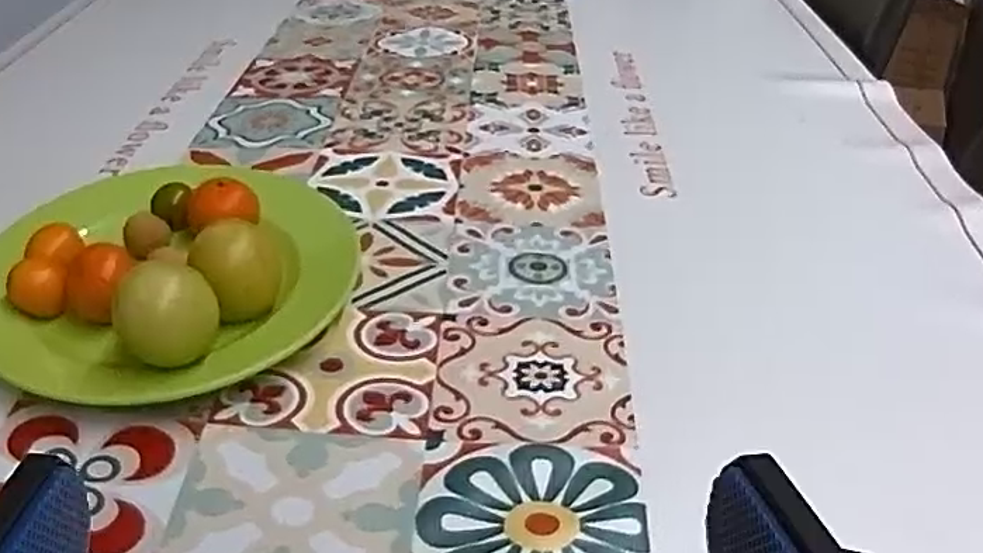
Input: Would a 30 mm slot accommodate the green fruit at x=162, y=304 widthwise?
Output: no
Input: How far back from the lens is the green fruit at x=162, y=304?
Output: It's 370 mm away.
Input: How much distance separates the camera from the green plate?
Output: I'd say 393 mm.
